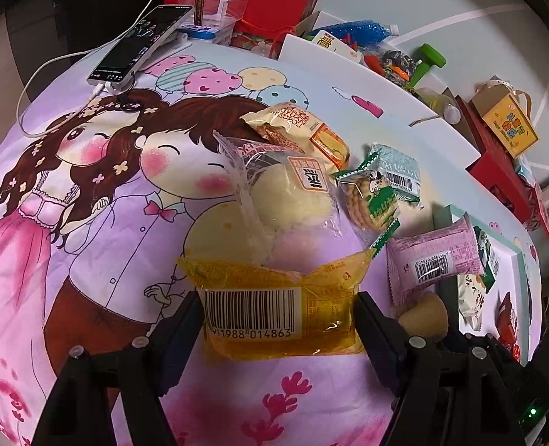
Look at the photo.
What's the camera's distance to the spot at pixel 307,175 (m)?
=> The spot at pixel 307,175 sits about 0.149 meters away.
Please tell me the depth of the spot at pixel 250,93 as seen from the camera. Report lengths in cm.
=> 23.9 centimeters.
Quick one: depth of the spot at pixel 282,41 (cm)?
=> 29.6 centimeters.
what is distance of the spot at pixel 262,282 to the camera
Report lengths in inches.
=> The camera is 4.1 inches from the spot at pixel 262,282.
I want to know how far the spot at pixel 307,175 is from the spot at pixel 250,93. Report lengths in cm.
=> Estimated: 15.5 centimeters.
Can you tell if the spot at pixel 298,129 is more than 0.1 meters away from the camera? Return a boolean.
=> true
